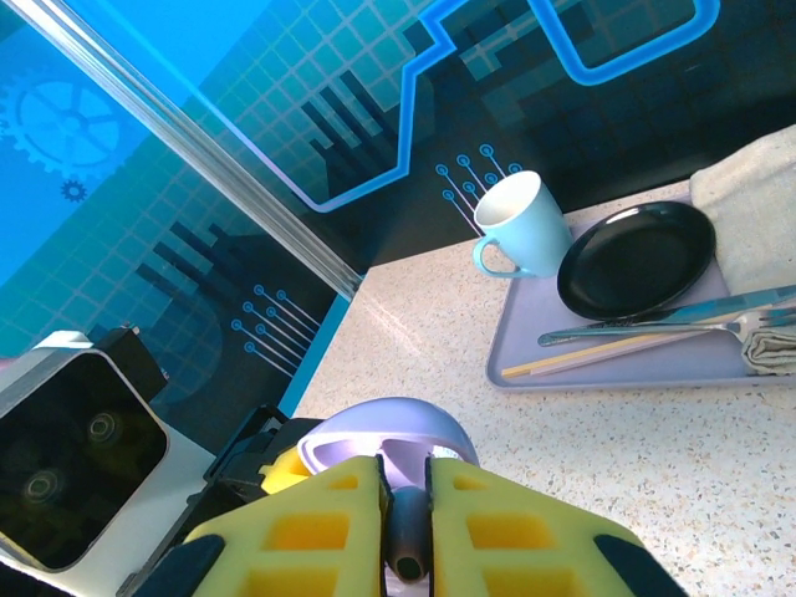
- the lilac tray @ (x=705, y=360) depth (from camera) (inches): 15
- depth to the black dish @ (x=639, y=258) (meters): 0.48
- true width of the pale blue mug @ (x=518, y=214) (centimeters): 10
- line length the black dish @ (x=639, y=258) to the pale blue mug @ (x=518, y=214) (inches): 5
